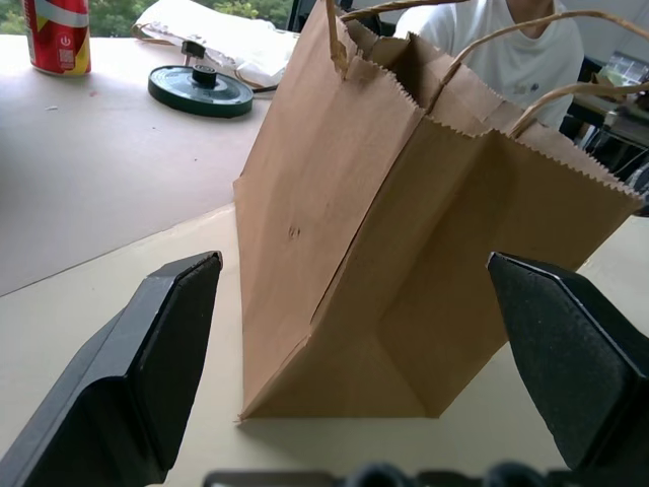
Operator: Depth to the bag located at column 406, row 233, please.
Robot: 12.5 cm
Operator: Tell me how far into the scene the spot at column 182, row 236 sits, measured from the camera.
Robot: 26.2 cm
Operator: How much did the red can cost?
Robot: The photo can't tell me what the can cost.
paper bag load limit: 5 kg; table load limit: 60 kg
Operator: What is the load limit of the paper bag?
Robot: The paper bag's load limit is 5 kg.
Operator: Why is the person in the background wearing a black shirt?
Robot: The person's top is white, not black.
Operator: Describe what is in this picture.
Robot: A brown paper bag with handles stands on a pale table between two black gripper fingers, with a red can, a round dark green object and a person in a white top behind it.
